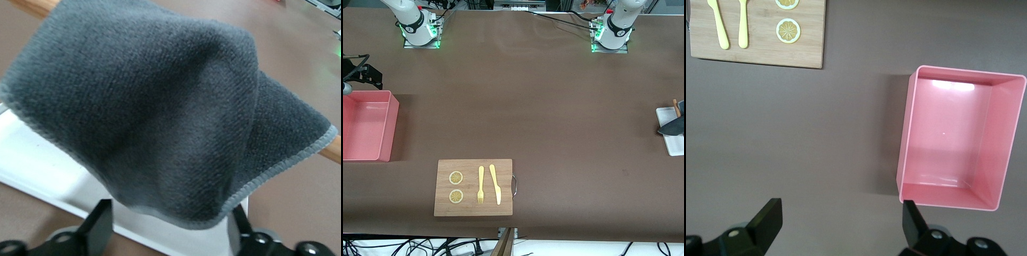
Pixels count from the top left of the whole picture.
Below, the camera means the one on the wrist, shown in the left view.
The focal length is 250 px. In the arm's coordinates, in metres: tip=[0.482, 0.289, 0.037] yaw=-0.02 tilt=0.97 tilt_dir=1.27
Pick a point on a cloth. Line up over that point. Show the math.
Cloth: at (145, 103)
Spot straight below the gripper: (170, 208)
Gap right in the picture ≈ -0.038 m
Gap up in the picture ≈ 0.004 m
Picture right, in the arm's axes = (cos(yaw), sin(yaw)) = (cos(-0.02), sin(-0.02)) = (1.000, -0.020)
Picture up, in the arm's axes = (-sin(yaw), cos(yaw)) = (0.020, 1.000)
Move = gap right × picture right + gap up × picture up = -0.038 × (1.000, -0.020) + 0.004 × (0.020, 1.000) = (-0.038, 0.005) m
Target = tip + move = (0.482, 0.289) + (-0.038, 0.005) = (0.444, 0.294) m
Length of the move = √((-0.038)² + 0.005²) = 0.038 m
Lined up before moving (within 0.02 m)? 0.038 ≥ 0.02, so no
